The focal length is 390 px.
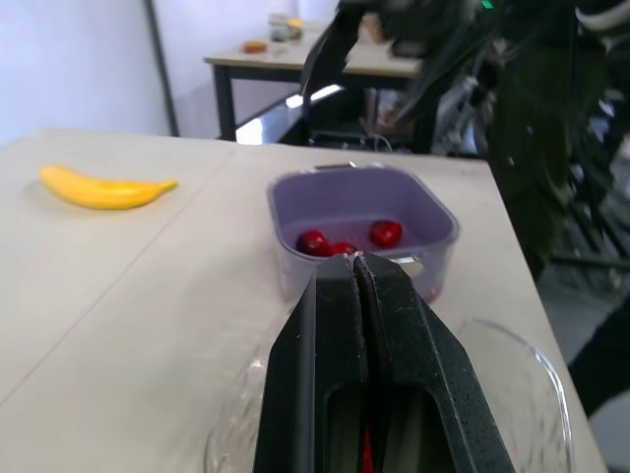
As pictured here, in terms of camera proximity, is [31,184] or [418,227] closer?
[418,227]

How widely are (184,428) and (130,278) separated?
0.17m

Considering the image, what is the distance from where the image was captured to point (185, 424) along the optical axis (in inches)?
9.75

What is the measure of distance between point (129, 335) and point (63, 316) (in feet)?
0.22

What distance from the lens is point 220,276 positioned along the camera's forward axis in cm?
36.8

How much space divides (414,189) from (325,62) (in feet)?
0.59

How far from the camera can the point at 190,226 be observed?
0.44m

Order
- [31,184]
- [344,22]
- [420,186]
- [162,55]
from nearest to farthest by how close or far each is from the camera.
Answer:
[344,22]
[420,186]
[31,184]
[162,55]

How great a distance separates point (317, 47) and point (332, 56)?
0.42 inches

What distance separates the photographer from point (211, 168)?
1.868 ft

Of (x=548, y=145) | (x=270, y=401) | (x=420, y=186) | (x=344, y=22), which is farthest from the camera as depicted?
(x=548, y=145)

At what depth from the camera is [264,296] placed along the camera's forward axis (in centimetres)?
34.5

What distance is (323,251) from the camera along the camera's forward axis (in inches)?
13.83

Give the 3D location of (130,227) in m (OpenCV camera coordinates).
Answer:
(-0.212, -0.010, 0.442)

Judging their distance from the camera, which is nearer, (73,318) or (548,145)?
(73,318)

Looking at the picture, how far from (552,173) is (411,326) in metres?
0.97

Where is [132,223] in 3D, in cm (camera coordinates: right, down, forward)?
(-21.3, -1.5, 44.8)

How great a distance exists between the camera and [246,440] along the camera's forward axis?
0.23 meters

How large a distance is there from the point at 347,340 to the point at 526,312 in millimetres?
335

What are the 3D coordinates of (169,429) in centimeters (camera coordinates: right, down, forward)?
(-9.3, 12.3, 24.5)

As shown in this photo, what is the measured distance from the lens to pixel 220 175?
548 millimetres

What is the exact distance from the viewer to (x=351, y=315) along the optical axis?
2.63 inches

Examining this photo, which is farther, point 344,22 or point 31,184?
point 31,184
